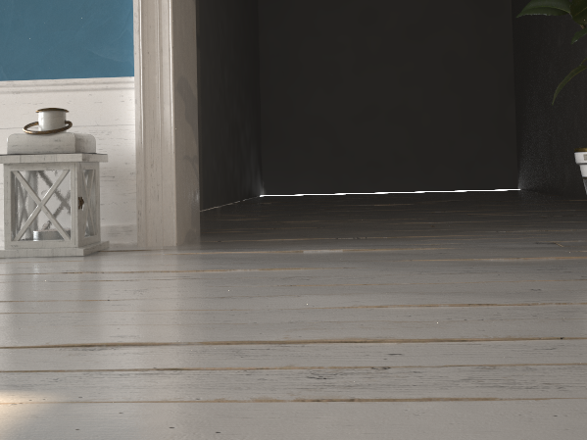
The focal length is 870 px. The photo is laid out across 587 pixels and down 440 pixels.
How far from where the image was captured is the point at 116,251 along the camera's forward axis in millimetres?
2922

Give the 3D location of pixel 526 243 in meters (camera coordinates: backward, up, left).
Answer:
(-2.76, -0.07, -0.74)

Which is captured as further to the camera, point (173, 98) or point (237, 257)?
point (173, 98)

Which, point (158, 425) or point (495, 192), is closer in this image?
point (158, 425)

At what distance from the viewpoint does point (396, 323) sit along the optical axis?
4.60ft

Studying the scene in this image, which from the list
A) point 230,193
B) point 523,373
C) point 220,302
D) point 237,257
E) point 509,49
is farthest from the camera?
point 509,49

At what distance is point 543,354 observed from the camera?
3.81ft

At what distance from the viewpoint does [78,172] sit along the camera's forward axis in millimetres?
2770

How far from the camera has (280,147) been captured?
9.04 meters

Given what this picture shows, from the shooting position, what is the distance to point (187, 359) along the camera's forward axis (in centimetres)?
120

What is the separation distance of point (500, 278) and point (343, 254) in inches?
29.2

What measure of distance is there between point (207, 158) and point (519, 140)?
3.88 metres

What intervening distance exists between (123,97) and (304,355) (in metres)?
2.05

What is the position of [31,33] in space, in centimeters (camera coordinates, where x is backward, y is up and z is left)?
(-308, 67, 94)

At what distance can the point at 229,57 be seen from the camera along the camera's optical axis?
7.04 metres

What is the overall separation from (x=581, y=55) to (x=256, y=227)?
3250 millimetres

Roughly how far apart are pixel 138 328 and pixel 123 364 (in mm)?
245

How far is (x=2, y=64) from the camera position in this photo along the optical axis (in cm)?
309

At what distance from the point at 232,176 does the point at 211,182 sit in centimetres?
98

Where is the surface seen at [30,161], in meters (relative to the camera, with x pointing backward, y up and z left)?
(-2.74, 0.19, 0.83)

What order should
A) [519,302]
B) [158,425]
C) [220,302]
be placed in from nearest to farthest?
[158,425]
[519,302]
[220,302]

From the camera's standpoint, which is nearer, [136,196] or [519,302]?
[519,302]

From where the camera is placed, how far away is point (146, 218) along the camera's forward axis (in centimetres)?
303
